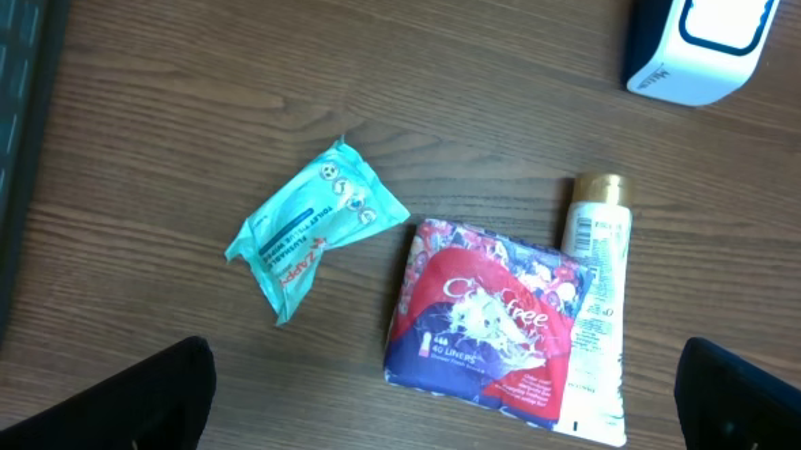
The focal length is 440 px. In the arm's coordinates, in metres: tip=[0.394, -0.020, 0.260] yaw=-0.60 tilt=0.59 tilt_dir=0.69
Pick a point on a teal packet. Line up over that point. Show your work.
Teal packet: pixel (333, 205)
Where the gripper would land: (373, 282)
Error right in the image ~ -0.032 m
Error up in the image ~ 0.058 m
Image right, in the arm's axes = (cos(yaw), sin(yaw)) = (cos(-0.60), sin(-0.60)) = (0.825, -0.565)
Image up, in the arm's axes = (-sin(yaw), cos(yaw)) = (0.565, 0.825)
Move = error right * image right + error up * image up = -0.032 * (0.825, -0.565) + 0.058 * (0.565, 0.825) = (0.006, 0.066) m
Target = tip + move = (0.394, -0.020) + (0.006, 0.066) = (0.400, 0.046) m
Length of the move = sqrt(0.006**2 + 0.066**2) = 0.066 m
Lined up already (within 0.02 m)? 0.066 >= 0.02, so no
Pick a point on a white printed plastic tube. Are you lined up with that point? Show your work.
White printed plastic tube: pixel (600, 214)
Where the gripper would land: (373, 282)
Error right in the image ~ 0.169 m
Error up in the image ~ 0.055 m
Image right, in the arm's axes = (cos(yaw), sin(yaw)) = (cos(-0.60), sin(-0.60)) = (0.825, -0.565)
Image up, in the arm's axes = (-sin(yaw), cos(yaw)) = (0.565, 0.825)
Move = error right * image right + error up * image up = 0.169 * (0.825, -0.565) + 0.055 * (0.565, 0.825) = (0.170, -0.050) m
Target = tip + move = (0.394, -0.020) + (0.170, -0.050) = (0.564, -0.070) m
Length of the move = sqrt(0.170**2 + (-0.050)**2) = 0.177 m
Lined up (within 0.02 m)? 0.177 >= 0.02, so no
